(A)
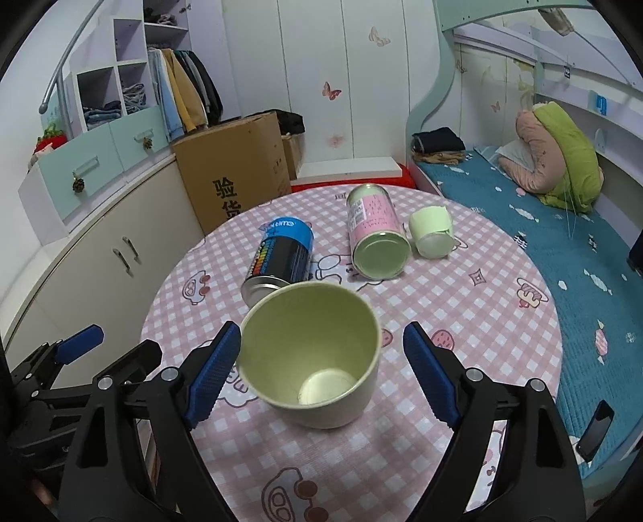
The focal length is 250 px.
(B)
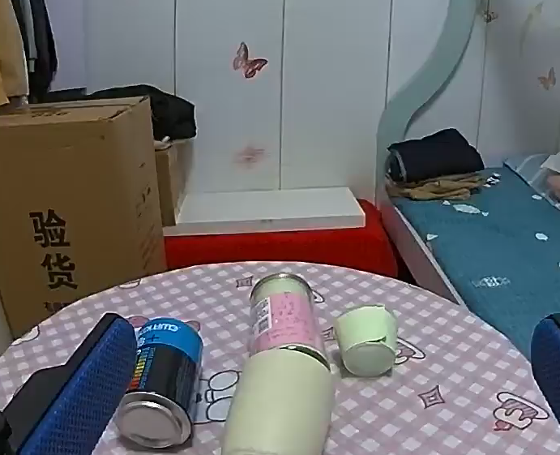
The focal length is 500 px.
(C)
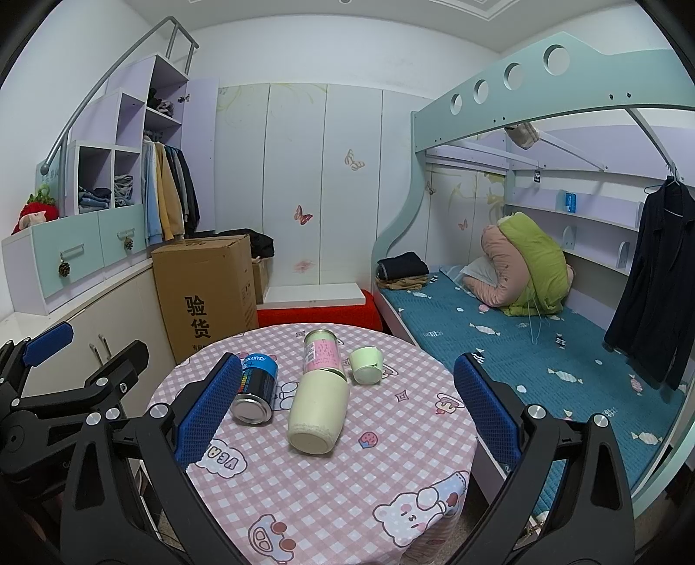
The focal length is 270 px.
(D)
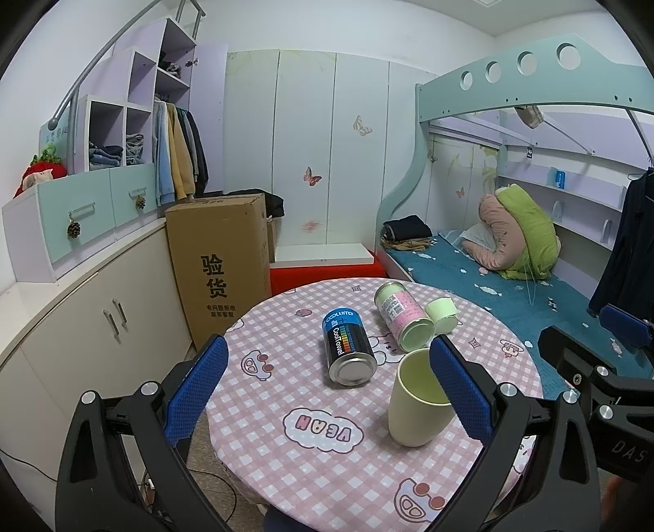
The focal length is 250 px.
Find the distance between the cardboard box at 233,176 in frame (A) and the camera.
101.4 cm.

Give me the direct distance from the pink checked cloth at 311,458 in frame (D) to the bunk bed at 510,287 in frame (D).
145.1 cm.

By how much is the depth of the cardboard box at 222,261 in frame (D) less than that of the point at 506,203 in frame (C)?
81.2 cm.

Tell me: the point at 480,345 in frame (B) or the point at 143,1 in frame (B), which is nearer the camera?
The point at 480,345 in frame (B).

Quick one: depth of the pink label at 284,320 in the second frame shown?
45.2 cm.

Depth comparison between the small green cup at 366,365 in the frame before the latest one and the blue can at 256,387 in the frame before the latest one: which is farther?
The small green cup.

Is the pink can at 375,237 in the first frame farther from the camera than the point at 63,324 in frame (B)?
No.

